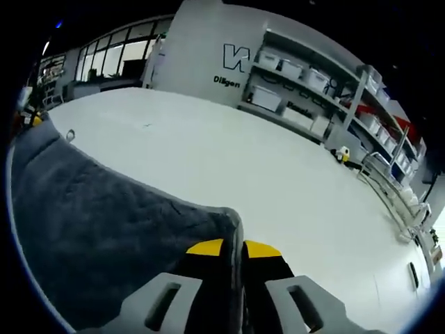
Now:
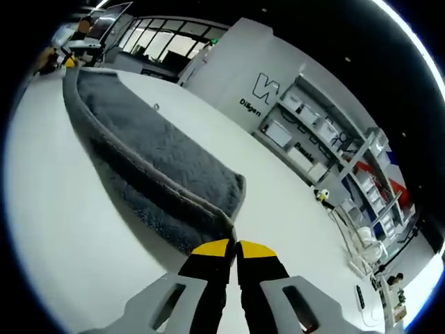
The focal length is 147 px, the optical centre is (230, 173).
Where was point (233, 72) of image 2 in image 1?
[195, 54]
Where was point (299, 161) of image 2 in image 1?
[297, 121]
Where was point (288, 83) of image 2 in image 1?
[257, 44]
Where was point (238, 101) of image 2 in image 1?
[212, 81]
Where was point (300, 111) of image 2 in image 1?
[280, 68]
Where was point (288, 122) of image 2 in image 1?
[271, 84]
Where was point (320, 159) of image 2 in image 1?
[318, 112]
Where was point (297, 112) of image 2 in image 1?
[278, 69]
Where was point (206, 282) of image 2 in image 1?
on the gripper
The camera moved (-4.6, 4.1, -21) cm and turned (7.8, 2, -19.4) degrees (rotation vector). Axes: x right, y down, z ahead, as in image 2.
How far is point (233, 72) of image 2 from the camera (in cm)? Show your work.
Match in image 1: (195, 54)
Lens distortion: too large to triangulate
Depth by eye ≈ 228.4 cm
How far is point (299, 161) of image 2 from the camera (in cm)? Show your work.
Match in image 1: (297, 121)
Lens distortion: too large to triangulate
Depth by eye ≈ 213.5 cm
